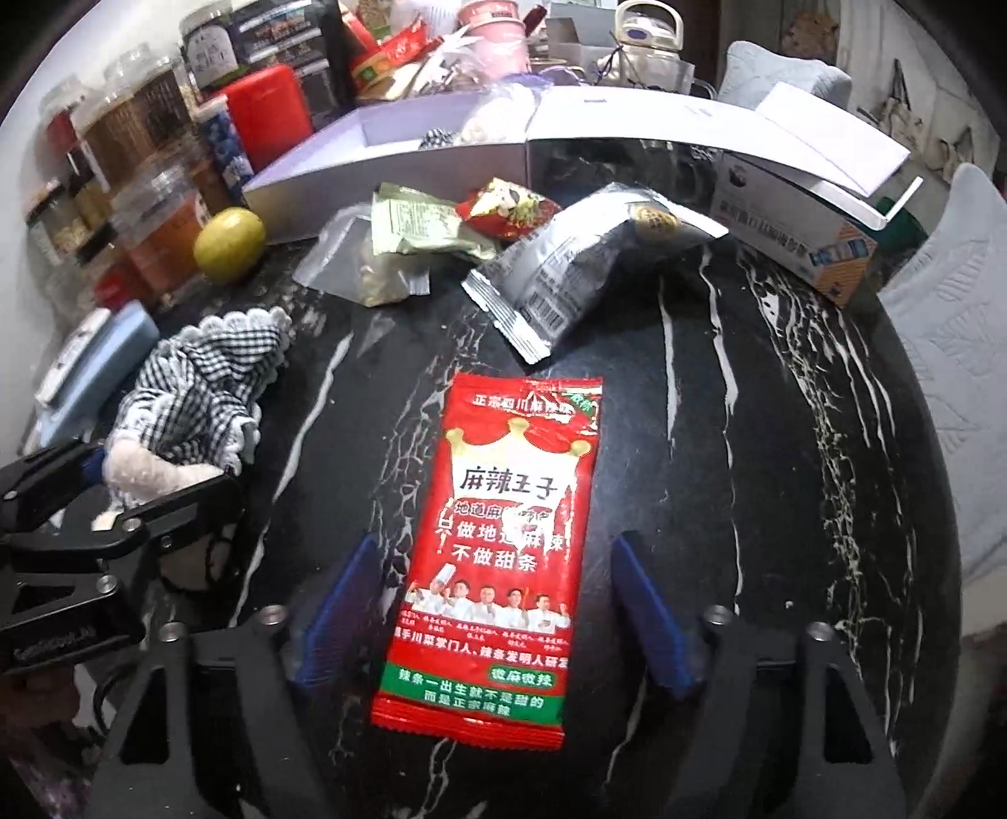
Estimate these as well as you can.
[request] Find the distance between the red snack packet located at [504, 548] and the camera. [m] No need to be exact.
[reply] 0.12 meters
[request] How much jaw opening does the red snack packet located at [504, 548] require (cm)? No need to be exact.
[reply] 5 centimeters
